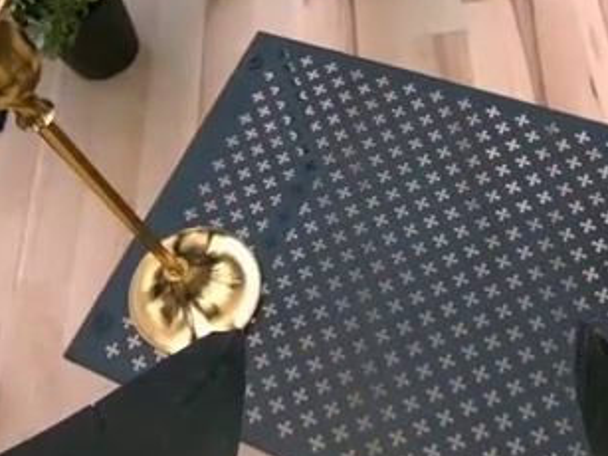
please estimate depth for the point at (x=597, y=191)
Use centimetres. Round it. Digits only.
31

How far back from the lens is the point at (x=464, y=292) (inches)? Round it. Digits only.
12

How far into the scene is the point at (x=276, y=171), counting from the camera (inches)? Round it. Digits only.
14

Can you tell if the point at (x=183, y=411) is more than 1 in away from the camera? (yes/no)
yes

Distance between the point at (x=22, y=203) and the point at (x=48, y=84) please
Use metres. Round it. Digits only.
0.12

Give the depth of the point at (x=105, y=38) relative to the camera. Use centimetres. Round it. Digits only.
55

